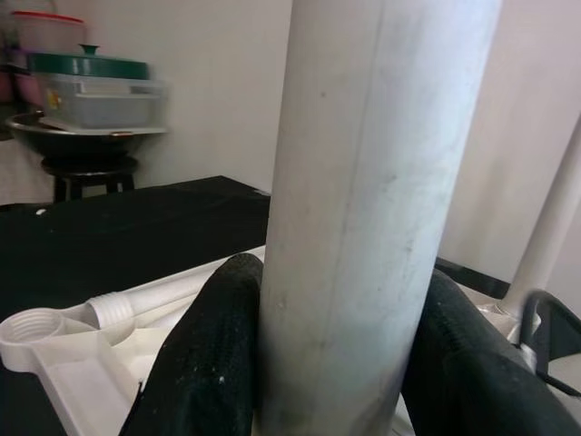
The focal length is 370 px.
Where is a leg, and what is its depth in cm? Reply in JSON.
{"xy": [371, 199], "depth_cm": 5.6}
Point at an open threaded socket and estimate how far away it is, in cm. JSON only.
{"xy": [32, 327], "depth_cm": 32.2}
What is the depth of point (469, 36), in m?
0.053
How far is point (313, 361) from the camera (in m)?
0.064
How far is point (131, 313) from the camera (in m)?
0.357
